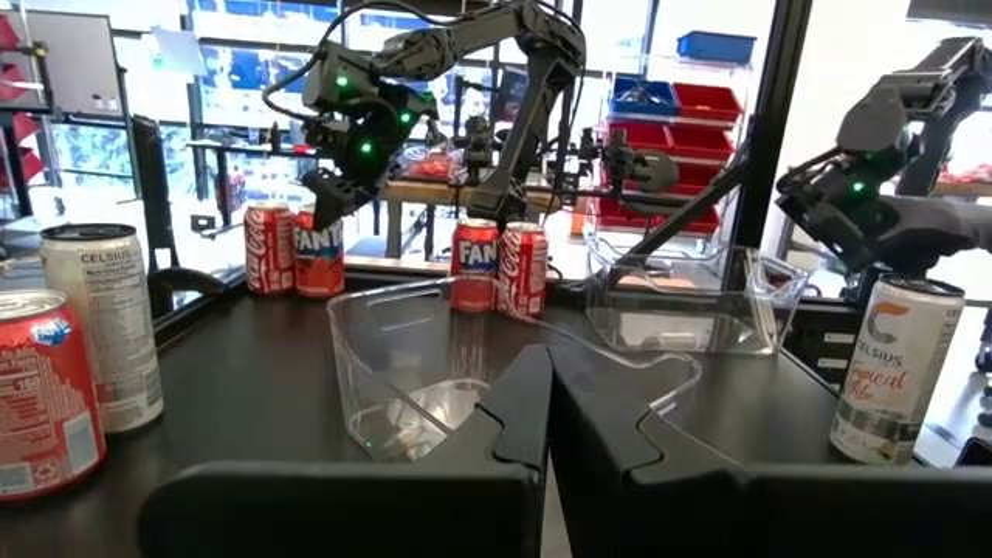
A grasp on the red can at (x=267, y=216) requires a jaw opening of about 2.5 inches.
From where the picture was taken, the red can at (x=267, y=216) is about 26.6 inches away.
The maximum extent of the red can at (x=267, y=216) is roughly 5.1 inches.
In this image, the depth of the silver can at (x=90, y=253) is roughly 13.5 inches.
